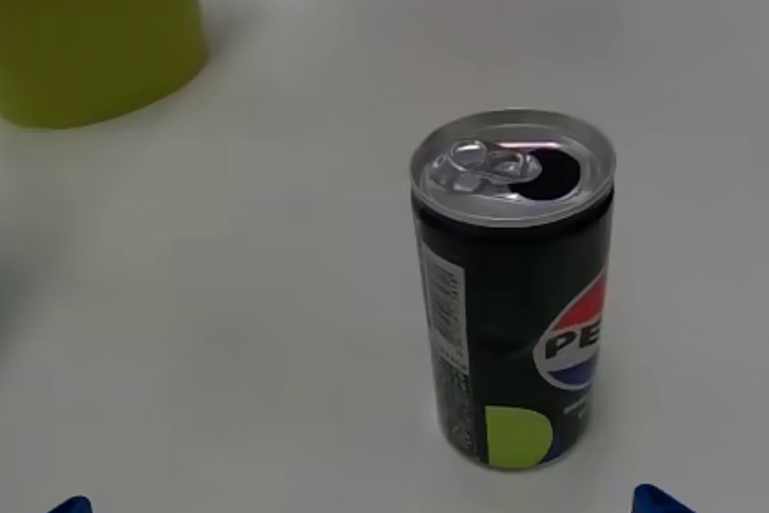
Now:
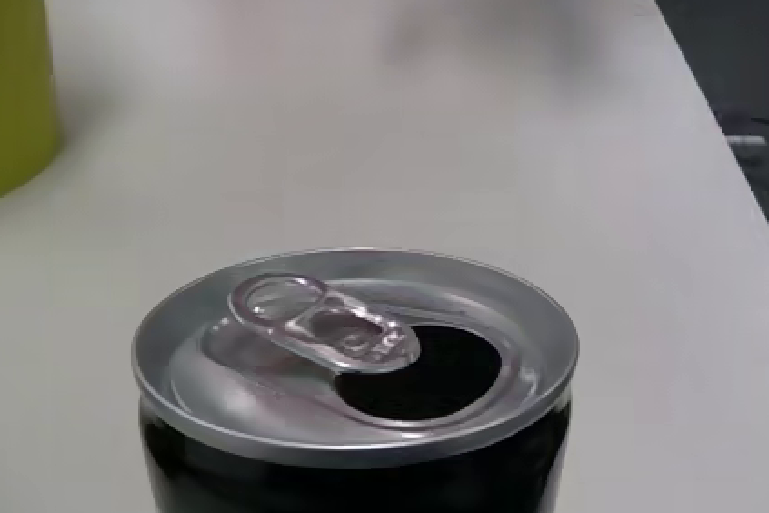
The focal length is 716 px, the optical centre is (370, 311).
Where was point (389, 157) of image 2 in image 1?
[495, 28]
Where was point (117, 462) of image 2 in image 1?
[264, 262]
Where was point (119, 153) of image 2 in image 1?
[255, 57]
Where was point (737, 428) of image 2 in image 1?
out of view
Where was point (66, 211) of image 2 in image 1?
[215, 103]
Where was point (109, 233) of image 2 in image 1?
[251, 113]
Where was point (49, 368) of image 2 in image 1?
[209, 206]
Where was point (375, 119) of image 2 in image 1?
[481, 1]
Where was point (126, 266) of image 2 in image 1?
[265, 134]
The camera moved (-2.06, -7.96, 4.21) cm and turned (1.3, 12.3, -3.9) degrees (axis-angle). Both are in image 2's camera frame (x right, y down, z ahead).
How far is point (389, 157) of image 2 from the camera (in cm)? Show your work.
Match in image 1: (495, 28)
Lens distortion: small
With the camera's turn undone = (495, 28) rotated by (-1.3, -12.3, 3.9) degrees = (358, 55)
Shift in y = 55 - 157 = -102 px
Pixels from centre = 55 - 311 = -256 px
Depth = (focal length * move down - pixels from centre * move ahead) / shift = (716 * (-7.96) - (-256) * 4.21) / (-102) = (-5699.36 - (-1077.76)) / (-102) = -4621.6 / (-102) = 45.3 cm
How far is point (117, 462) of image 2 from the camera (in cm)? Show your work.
Match in image 1: (264, 262)
Lens distortion: small
With the camera's turn undone = (264, 262) rotated by (-1.3, -12.3, 3.9) degrees = (103, 263)
Shift in y = 263 - 462 = -199 px
Pixels from centre = 263 - 311 = -48 px
Depth = (focal length * move down - pixels from centre * move ahead) / shift = (716 * (-7.96) - (-48) * 4.21) / (-199) = (-5699.36 - (-202.08)) / (-199) = -5497.28 / (-199) = 27.6 cm
